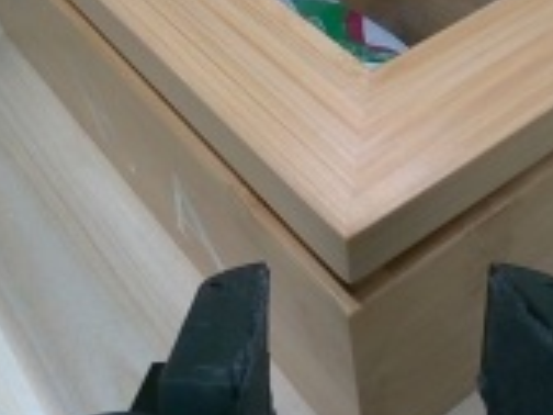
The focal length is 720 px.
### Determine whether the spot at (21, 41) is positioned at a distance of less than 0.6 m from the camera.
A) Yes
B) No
A)

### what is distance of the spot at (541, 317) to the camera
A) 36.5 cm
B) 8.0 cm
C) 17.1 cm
B)

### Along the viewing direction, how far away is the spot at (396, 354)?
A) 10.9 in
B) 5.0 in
B)

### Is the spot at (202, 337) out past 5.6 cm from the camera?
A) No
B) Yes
B)

